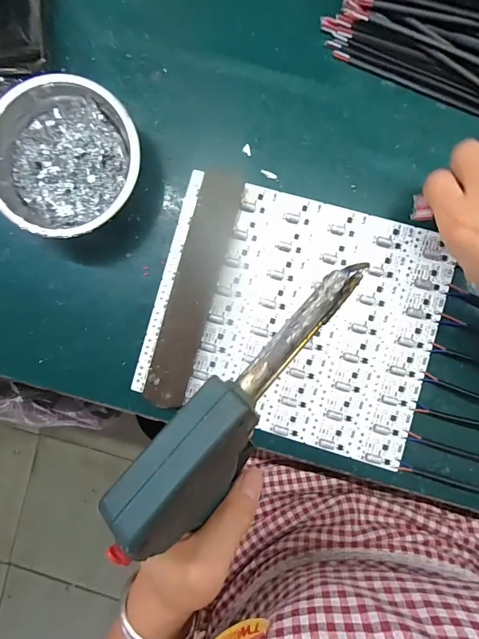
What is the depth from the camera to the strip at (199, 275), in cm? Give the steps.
Edge pixels: (226, 173), (158, 407)
Physical span across the view: about 20.7 cm
Apparent span = sqrt((226 - 158)^2 + (407 - 173)^2) = 244 px
Focal length: about 360 px
Depth = focal length * physical span / apparent span = 360 * 20.7 / 244 = 30.5 cm
